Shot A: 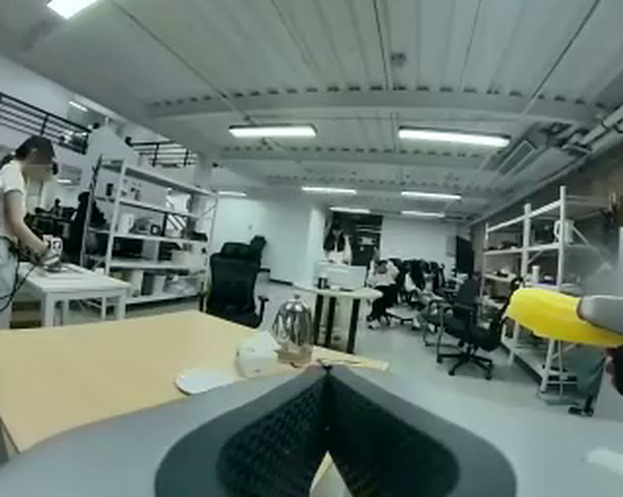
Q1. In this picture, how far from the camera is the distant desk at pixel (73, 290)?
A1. 1.35 meters.

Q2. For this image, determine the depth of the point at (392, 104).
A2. 2.67 meters.

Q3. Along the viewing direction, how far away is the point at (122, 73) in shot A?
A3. 2.72 meters.

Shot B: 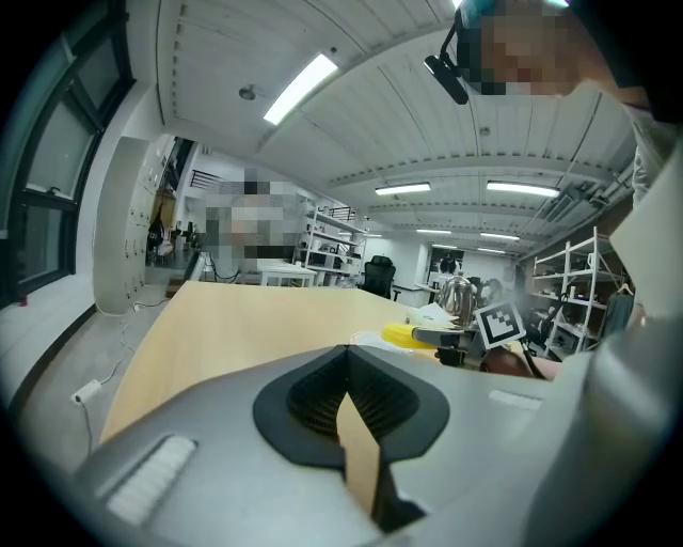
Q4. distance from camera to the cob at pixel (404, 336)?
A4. 0.30 meters.

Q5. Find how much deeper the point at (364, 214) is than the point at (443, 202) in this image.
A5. 1.39 meters.

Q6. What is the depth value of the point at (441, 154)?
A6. 1.96 meters.

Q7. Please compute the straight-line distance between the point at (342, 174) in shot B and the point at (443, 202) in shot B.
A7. 2.61 meters.

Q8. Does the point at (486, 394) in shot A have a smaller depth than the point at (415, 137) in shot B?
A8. No.

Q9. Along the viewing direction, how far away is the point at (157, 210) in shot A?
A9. 3.71 meters.

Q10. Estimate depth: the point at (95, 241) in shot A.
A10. 3.44 meters.

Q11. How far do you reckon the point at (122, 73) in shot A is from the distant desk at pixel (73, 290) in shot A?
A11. 2.78 meters.

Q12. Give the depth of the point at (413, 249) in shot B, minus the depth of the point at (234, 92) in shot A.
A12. 1.76 meters.

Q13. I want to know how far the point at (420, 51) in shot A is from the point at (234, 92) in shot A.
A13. 2.15 meters.

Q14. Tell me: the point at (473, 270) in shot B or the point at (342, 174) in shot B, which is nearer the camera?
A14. The point at (342, 174) in shot B.

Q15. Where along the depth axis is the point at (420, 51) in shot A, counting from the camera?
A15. 2.03 meters.

